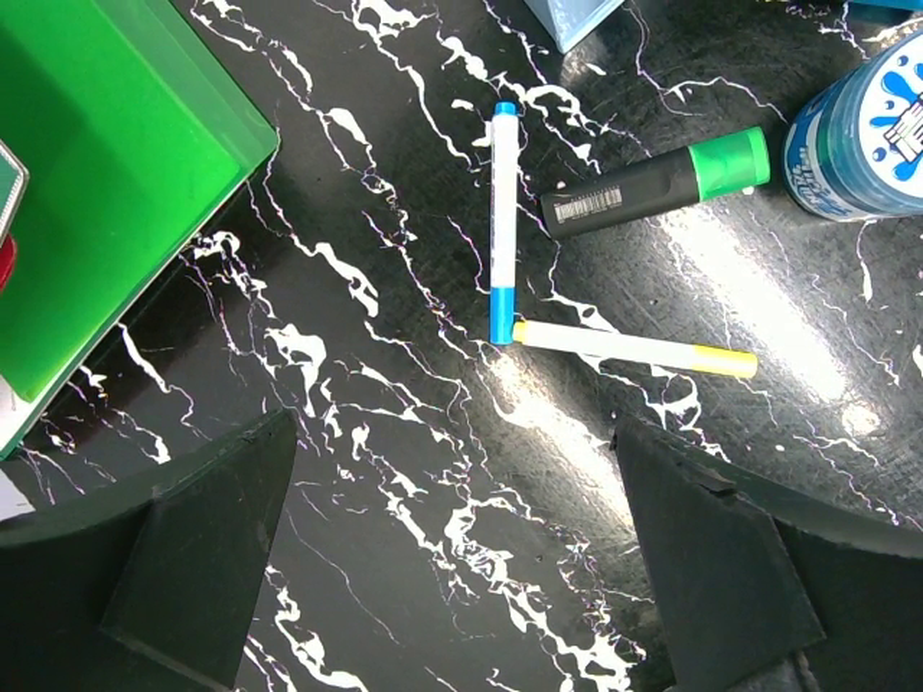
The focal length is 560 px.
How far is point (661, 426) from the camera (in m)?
0.300
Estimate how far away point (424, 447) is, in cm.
32.8
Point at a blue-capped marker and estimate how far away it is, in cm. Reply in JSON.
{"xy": [505, 126], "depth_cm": 28.3}
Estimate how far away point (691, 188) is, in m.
0.264
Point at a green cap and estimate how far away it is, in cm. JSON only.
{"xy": [731, 162], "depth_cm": 25.9}
